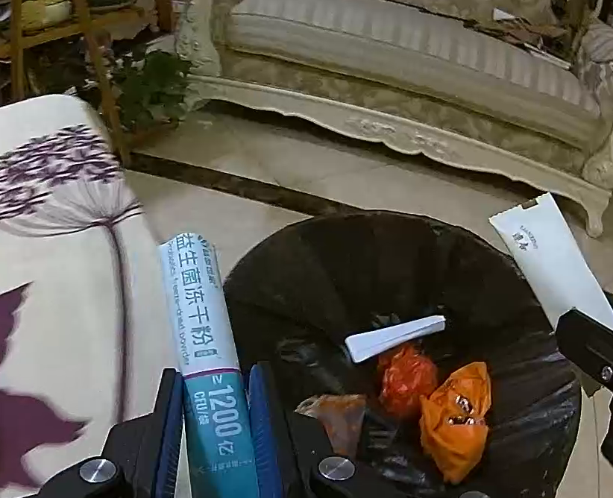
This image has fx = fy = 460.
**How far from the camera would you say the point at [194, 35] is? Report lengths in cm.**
138.3 centimeters

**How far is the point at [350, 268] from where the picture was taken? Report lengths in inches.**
15.5 inches

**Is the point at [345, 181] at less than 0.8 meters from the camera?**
No

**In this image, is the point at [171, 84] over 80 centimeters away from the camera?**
Yes

